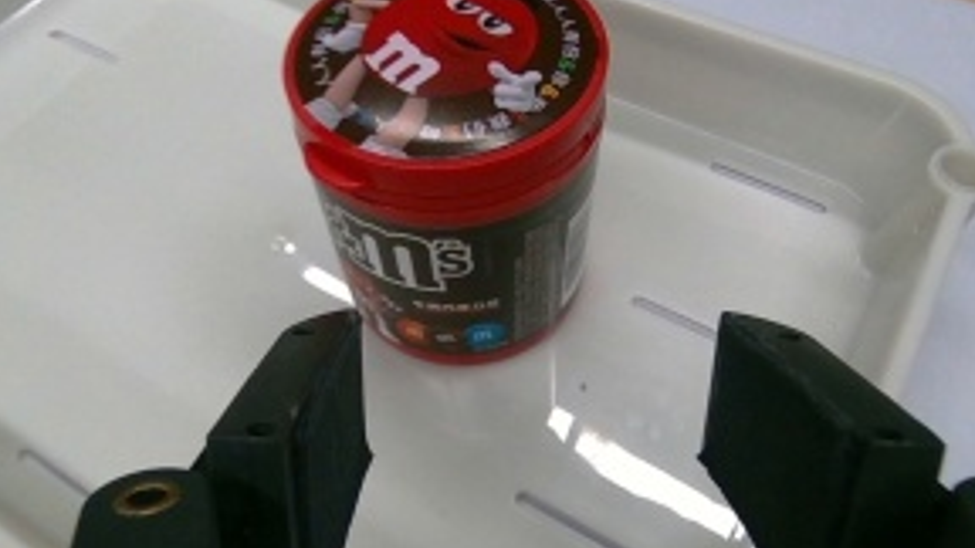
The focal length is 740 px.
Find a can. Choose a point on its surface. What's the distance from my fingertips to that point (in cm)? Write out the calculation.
Where the fingertips would meet: pixel (530, 398), depth ≈ 11.2 cm
Can: pixel (462, 174), depth ≈ 12.9 cm
Ahead = object depth - fingertip depth = 12.9 - 11.2 = 1.7 cm
Right of the fingertips ≈ -1.1 cm
Down from the fingertips ≈ -3.8 cm
Distance = sqrt(ahead^2 + right^2 + down^2) = sqrt(1.7^2 + (-1.1)^2 + (-3.8)^2) = 4.3 cm
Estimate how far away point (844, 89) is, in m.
0.190
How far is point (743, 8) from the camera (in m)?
0.255
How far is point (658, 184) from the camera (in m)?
0.217
